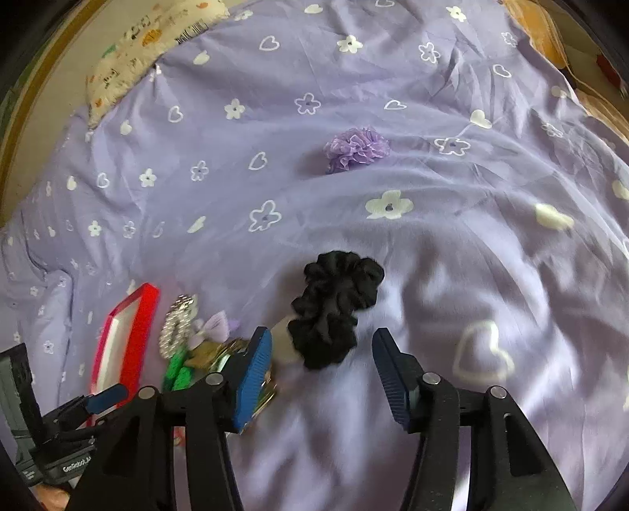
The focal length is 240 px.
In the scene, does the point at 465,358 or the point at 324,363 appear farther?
the point at 324,363

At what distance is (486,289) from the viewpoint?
4.97 inches

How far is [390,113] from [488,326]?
344 millimetres

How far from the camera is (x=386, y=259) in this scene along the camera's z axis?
17.2cm

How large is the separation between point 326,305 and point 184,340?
17.0 cm

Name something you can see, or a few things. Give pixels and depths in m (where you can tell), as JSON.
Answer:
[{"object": "patterned pillow", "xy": [157, 43]}, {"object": "black scrunchie", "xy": [334, 307], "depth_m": 0.152}, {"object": "purple scrunchie", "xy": [358, 147], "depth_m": 0.243}]

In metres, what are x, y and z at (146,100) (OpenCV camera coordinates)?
(-0.386, -0.377, 0.332)

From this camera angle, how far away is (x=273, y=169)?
1.102 feet

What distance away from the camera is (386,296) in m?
0.161

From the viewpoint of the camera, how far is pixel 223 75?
12.55 inches

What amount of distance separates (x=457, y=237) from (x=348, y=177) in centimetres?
14.3

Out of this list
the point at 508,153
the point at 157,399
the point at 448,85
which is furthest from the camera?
the point at 448,85

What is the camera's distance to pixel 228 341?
18.3 centimetres

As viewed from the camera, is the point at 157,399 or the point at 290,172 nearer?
the point at 157,399

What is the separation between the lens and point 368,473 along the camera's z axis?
95mm

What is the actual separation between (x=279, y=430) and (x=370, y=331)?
0.091 meters

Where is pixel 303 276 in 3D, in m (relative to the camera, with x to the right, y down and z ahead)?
(-0.013, 0.006, 0.197)

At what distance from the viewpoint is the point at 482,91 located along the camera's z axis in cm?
25.3
